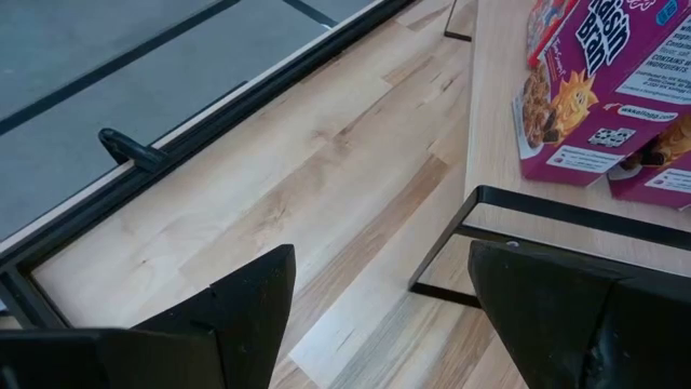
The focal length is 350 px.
pixel (39,132) distance from lens (cm)	127
3D distance between pixel (1,112) and pixel (529,223) (cm)	180
farther from lens, pixel (69,108) or pixel (186,183)	pixel (69,108)
pixel (529,223) vs pixel (612,21) nearer	pixel (612,21)
camera range to pixel (1,112) (cm)	129
pixel (69,108) ↔ pixel (39,132) distance (cm)	14
pixel (174,31) depth (cm)	159
